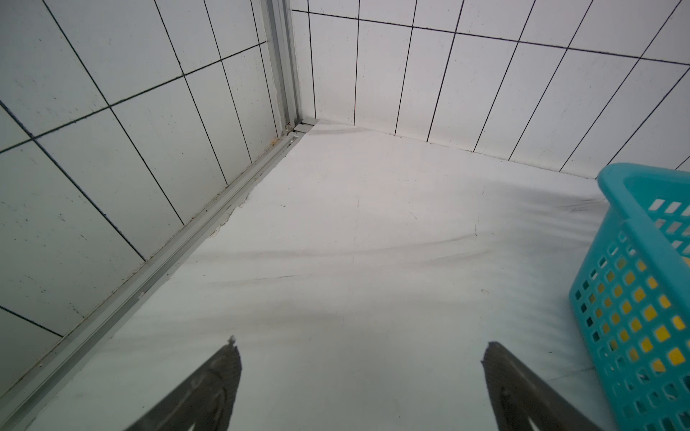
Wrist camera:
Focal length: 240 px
1. Which way should the end effector shift to line up with the turquoise basket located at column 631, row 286, left or right?
Compared with the jaws, the turquoise basket is off to the right.
2. Please tell me the depth of the turquoise basket as seen from the camera.
The turquoise basket is at a depth of 14.9 centimeters.
